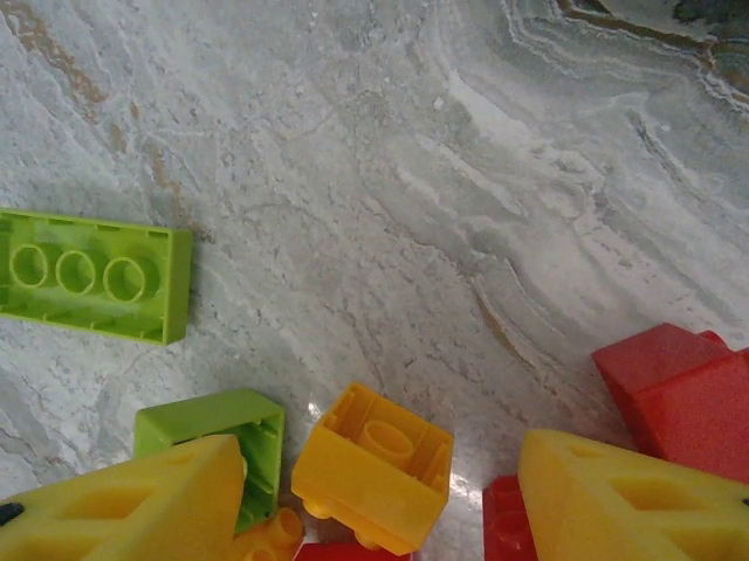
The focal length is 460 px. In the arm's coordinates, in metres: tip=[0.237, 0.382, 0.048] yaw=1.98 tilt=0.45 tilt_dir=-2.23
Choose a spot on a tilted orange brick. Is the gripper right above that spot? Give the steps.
Tilted orange brick: at (375, 473)
Where the gripper would land: (390, 435)
Gap right in the image ≈ -0.001 m
Gap up in the image ≈ -0.005 m
Image right, in the arm's axes = (cos(yaw), sin(yaw)) = (cos(1.98), sin(1.98)) = (-0.398, 0.917)
Image up, in the arm's axes = (-sin(yaw), cos(yaw)) = (-0.917, -0.398)
Move = gap right × image right + gap up × image up = -0.001 × (-0.398, 0.917) + (-0.005) × (-0.917, -0.398) = (0.005, 0.001) m
Goal = tip + move = (0.237, 0.382) + (0.005, 0.001) = (0.242, 0.383) m
Length of the move = √(0.005² + 0.001²) = 0.005 m
Lined up (within 0.02 m)? 0.005 < 0.02, so yes
